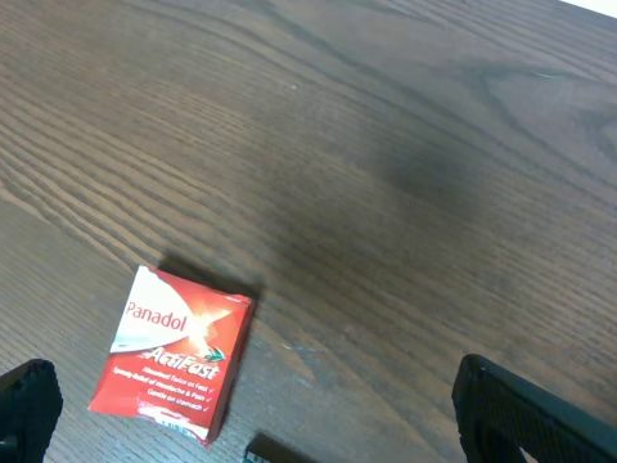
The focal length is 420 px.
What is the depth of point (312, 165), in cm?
30.0
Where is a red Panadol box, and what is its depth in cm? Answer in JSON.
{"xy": [163, 385], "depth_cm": 22.5}
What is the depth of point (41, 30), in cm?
36.1
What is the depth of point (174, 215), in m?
0.296
